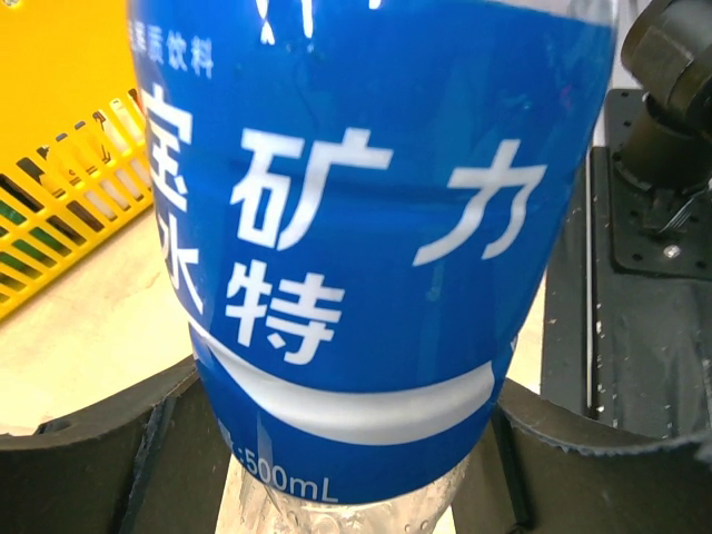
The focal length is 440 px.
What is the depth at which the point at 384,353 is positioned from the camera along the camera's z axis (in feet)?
0.188

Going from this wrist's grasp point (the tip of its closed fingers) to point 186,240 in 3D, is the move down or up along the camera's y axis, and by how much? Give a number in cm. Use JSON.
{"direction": "up", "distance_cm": 2.8}

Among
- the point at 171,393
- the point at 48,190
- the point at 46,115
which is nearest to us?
the point at 171,393

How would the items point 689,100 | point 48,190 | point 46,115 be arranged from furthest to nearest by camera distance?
1. point 48,190
2. point 46,115
3. point 689,100

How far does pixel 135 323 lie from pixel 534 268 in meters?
0.354

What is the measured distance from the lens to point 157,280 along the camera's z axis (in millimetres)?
365

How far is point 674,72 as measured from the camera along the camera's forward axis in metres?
0.254

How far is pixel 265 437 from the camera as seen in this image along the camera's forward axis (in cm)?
7.3

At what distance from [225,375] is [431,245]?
0.127ft

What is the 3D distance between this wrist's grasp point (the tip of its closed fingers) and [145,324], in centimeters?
25.7

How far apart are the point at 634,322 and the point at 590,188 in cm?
12.8

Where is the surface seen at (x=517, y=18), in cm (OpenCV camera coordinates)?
(1.5, -2.5, 4.2)

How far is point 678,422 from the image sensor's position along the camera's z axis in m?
0.256

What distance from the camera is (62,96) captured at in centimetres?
28.9

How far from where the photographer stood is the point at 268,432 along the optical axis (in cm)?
6.8

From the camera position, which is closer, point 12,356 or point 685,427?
point 685,427

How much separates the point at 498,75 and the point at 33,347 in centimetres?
41.8

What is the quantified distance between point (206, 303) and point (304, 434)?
2.5 cm

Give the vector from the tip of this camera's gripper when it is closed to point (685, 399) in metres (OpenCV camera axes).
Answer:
(0.205, 0.055, 0.114)

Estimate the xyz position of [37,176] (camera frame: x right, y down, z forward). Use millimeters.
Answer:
(-236, -68, 310)

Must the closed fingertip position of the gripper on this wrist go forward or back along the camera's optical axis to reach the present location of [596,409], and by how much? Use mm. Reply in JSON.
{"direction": "forward", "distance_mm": 121}

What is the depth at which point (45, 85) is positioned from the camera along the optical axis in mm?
277

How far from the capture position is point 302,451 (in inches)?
2.65

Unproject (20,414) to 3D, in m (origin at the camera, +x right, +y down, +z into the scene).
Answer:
(-0.253, 0.106, 0.316)

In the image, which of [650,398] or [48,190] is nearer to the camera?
[650,398]

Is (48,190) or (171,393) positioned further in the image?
(48,190)

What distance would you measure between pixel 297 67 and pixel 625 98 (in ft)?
1.478
